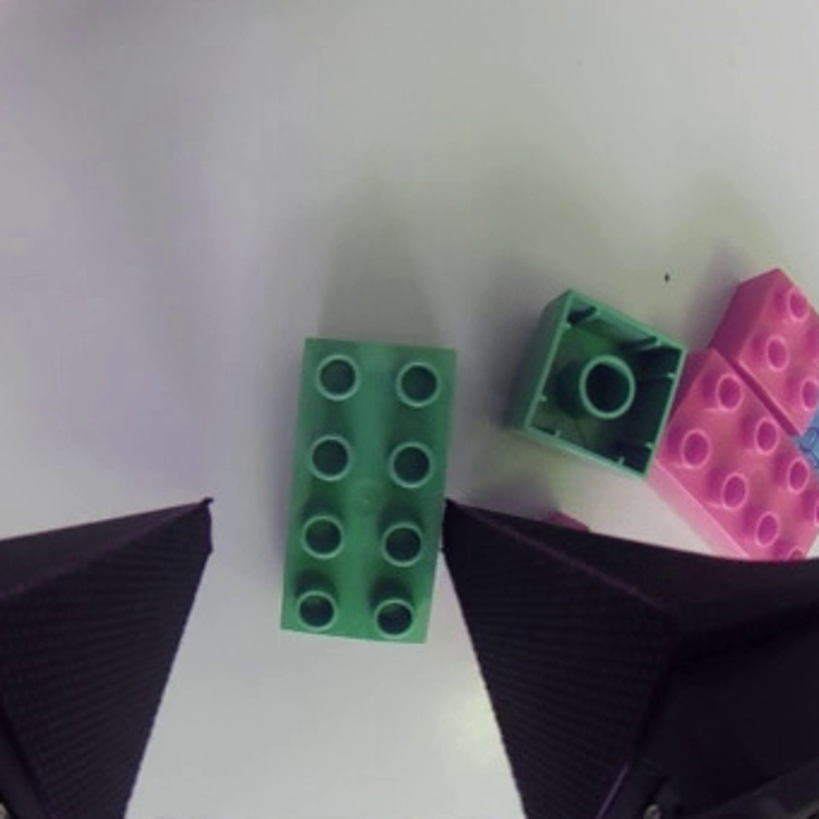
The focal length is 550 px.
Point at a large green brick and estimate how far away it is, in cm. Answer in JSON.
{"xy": [373, 402], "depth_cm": 10.9}
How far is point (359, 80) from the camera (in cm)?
13.7
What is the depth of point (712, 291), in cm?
12.4
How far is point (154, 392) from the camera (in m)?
0.134
